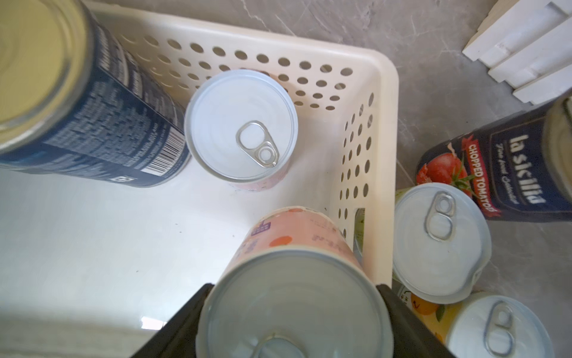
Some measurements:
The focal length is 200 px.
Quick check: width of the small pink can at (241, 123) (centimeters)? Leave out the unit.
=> 7.7
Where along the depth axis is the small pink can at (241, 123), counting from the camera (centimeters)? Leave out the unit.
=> 13.8
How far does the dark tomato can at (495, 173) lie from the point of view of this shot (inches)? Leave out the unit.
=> 5.1
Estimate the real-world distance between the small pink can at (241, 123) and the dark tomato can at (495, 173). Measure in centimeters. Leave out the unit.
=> 17.0
